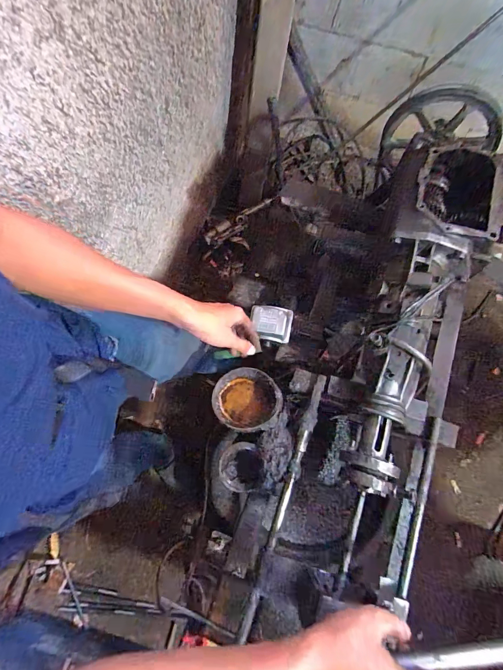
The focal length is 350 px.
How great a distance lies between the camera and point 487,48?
3.630ft

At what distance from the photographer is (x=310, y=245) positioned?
4.835 ft

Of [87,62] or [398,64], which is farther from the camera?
[398,64]

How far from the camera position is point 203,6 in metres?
0.965

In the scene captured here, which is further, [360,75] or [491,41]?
[360,75]

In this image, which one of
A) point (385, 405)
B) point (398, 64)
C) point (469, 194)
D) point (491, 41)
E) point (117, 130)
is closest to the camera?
point (385, 405)

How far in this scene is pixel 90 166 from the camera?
2.715 feet

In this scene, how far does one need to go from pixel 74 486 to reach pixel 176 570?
0.894 meters

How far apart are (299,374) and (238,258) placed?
0.954m

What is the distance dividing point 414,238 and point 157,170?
80.8 centimetres

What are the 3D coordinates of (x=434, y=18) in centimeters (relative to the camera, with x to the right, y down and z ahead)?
(56.5, -97.8, 109.0)

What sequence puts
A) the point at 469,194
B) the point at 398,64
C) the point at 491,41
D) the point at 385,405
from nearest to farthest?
the point at 385,405 < the point at 469,194 < the point at 491,41 < the point at 398,64

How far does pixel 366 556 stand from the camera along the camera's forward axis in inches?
36.24

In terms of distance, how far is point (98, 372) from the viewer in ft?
1.449

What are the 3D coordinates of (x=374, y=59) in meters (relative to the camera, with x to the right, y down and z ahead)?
(0.438, -0.981, 1.255)

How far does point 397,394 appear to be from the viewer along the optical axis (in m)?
0.558

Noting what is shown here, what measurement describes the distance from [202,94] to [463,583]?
175.8cm

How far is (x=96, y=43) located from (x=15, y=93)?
0.225 m

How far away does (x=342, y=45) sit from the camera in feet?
4.112

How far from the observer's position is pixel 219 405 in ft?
2.189

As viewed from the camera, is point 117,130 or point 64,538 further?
point 64,538

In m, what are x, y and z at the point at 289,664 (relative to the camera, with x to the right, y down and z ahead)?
(0.032, 0.276, 0.295)

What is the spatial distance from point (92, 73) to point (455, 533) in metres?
1.658
